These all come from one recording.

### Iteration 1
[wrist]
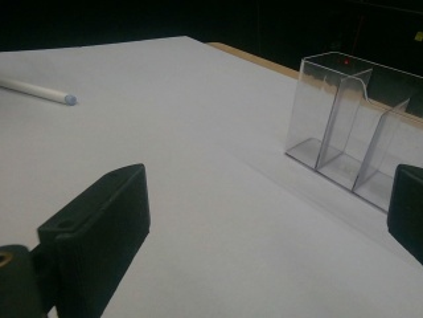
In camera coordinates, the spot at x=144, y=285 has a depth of 18 centimetres.
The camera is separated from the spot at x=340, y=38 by 170 centimetres.

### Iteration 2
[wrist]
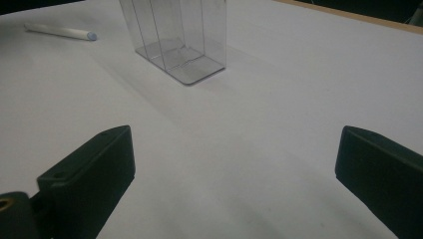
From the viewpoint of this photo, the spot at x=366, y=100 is 21 centimetres away.
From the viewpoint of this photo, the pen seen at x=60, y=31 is 34 centimetres away.
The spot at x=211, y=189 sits 14 centimetres from the camera.

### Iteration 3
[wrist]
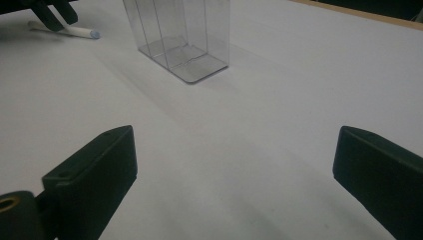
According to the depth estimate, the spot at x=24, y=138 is 18 centimetres from the camera.
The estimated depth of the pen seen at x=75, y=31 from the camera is 33 centimetres.
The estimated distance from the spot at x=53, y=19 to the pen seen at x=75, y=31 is 3 centimetres.

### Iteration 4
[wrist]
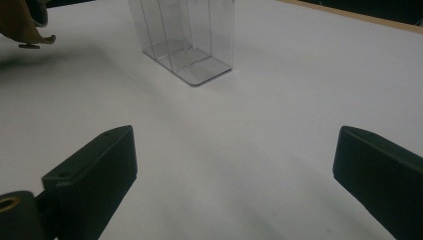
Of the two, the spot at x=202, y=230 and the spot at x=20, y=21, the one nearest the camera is the spot at x=202, y=230.
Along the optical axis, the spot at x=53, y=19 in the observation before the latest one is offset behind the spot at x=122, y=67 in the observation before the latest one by 5 centimetres.
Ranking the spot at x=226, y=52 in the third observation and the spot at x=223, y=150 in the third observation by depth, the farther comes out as the spot at x=226, y=52 in the third observation.
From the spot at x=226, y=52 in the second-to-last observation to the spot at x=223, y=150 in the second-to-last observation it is 13 centimetres.
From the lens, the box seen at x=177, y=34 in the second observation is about 21 centimetres away.
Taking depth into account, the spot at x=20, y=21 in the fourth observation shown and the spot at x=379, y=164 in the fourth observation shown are 37 centimetres apart.
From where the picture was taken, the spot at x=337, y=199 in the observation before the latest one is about 13 centimetres away.
